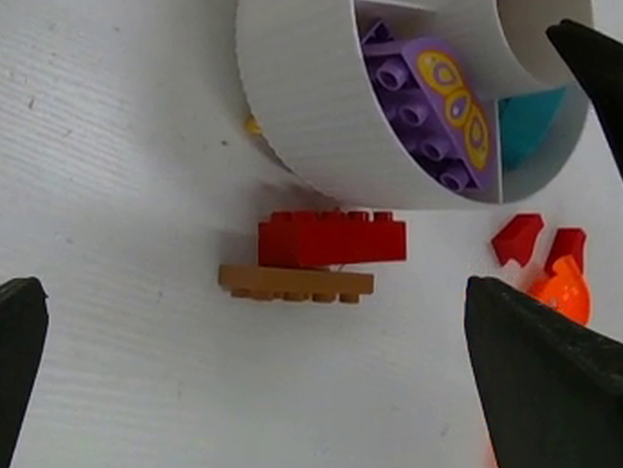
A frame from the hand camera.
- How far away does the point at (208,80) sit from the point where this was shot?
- about 30.4 cm
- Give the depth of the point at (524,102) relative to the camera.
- about 29.8 cm
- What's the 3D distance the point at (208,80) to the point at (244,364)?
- about 12.6 cm
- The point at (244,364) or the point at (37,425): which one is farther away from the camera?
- the point at (244,364)
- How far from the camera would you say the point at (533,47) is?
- about 28.4 cm
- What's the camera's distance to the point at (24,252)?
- about 25.6 cm
